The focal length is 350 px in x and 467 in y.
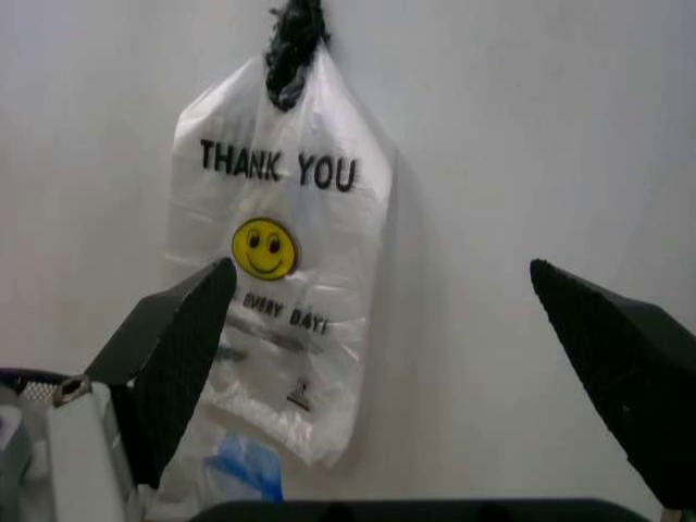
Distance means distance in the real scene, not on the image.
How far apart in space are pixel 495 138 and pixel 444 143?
0.192ft

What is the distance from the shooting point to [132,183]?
570mm

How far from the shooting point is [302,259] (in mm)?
441

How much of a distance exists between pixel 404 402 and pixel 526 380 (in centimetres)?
14.8

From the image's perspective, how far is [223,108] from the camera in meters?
0.491

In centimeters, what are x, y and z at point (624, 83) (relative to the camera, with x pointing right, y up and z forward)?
(30.5, 14.8, 37.8)

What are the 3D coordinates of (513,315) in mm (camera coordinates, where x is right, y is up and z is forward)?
(201, -45, 416)

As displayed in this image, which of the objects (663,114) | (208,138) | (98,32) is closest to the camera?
(663,114)

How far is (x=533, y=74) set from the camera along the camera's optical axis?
402 millimetres

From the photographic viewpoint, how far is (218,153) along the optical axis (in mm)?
493

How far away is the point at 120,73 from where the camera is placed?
57.1 cm

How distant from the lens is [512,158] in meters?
0.411

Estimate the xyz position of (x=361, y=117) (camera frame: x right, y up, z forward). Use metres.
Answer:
(0.022, 0.135, 0.431)

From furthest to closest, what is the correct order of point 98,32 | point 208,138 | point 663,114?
point 98,32
point 208,138
point 663,114

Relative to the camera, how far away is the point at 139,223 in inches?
22.38

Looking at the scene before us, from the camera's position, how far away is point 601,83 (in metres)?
0.384

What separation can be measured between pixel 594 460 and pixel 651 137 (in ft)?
0.898

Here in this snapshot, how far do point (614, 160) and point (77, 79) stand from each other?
796mm

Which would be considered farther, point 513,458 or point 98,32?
point 98,32

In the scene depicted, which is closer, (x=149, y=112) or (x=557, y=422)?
(x=557, y=422)

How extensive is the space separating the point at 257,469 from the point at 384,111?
0.340 m

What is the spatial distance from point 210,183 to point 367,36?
0.854 feet

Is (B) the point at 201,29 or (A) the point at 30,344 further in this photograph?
(A) the point at 30,344
